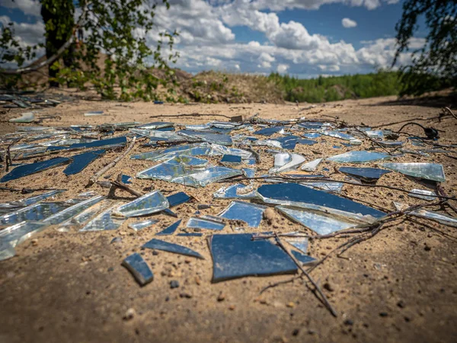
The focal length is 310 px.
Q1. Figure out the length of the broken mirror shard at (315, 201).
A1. roughly 0.213 metres

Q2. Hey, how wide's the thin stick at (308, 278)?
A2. roughly 0.005 metres

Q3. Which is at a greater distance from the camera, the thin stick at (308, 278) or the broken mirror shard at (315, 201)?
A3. the broken mirror shard

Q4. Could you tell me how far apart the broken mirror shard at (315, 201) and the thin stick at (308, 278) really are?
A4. roughly 0.169 metres

